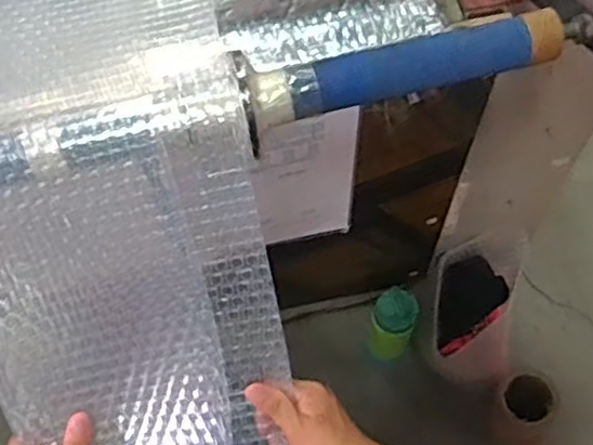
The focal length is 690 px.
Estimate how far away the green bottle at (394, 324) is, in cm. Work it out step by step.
Endpoints: (396, 287), (393, 360)
Actual size ~ 12.3 cm
Apparent size = sqrt((396 - 393)**2 + (360 - 287)**2) = 73 px
Distance = focal length * actual size / apparent size = 690 * 12.3 / 73 = 116.3 cm
